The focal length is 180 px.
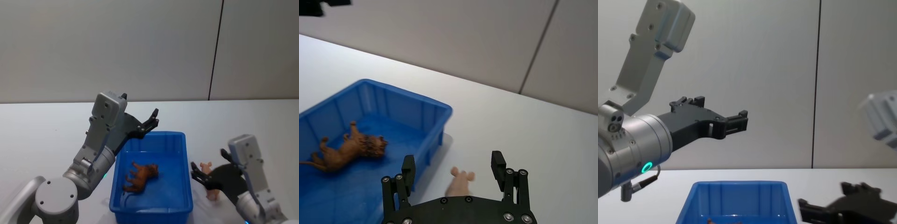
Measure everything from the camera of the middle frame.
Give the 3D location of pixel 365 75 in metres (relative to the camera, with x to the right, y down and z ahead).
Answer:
(-0.217, -0.097, 0.485)

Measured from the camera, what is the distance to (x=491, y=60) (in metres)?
0.479

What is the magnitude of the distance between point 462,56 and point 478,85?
9.2 centimetres

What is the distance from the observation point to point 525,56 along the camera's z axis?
443 mm

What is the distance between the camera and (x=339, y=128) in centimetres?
30.8

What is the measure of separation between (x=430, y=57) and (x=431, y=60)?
10 millimetres

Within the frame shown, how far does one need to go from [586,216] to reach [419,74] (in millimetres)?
455

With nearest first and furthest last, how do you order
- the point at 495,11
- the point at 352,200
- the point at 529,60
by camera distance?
the point at 352,200
the point at 495,11
the point at 529,60

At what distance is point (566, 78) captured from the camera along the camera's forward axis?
437 millimetres

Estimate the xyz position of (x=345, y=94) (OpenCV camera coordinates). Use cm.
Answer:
(-16.8, -2.8, 29.9)

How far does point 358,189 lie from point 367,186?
0.011 meters

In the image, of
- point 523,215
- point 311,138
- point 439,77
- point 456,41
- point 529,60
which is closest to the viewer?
point 523,215

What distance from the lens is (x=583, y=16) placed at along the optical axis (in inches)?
14.34

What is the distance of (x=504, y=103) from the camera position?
17.78 inches

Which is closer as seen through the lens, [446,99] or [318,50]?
[446,99]

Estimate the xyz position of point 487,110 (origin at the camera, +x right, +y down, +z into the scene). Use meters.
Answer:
(0.090, -0.003, 0.421)

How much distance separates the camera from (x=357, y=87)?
1.051 ft

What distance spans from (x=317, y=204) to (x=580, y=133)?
1.586 feet

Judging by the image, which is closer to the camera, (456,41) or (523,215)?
(523,215)

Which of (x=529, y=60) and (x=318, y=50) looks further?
(x=318, y=50)

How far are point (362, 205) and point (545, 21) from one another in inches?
18.64

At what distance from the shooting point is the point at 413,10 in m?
0.478

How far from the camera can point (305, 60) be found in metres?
0.506
